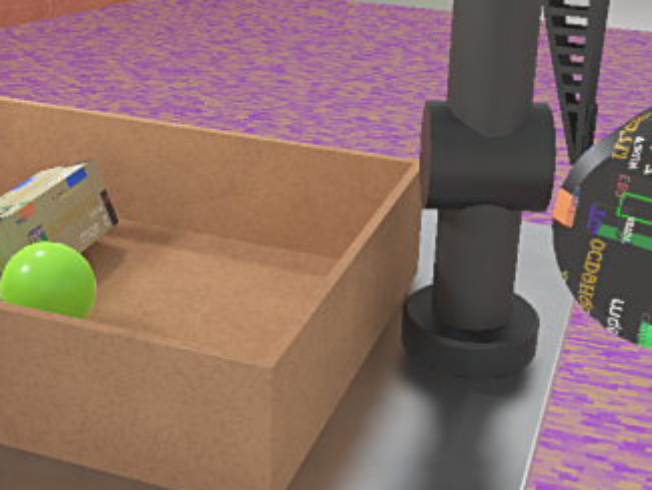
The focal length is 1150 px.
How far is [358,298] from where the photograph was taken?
37.31 inches

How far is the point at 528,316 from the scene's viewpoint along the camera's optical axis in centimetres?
101.2

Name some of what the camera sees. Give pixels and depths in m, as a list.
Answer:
- box (23, 221): 1.041 m

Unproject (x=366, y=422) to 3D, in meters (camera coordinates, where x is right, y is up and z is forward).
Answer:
(0.032, -0.141, 0.920)

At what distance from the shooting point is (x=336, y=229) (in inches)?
45.58

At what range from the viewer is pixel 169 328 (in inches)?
40.79

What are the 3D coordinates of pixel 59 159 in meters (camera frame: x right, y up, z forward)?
(-0.291, 0.093, 1.237)

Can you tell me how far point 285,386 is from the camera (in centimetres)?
80.0

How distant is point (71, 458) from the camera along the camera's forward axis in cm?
86.0

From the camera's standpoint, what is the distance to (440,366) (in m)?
0.98

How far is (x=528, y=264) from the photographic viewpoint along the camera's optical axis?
3.873 ft
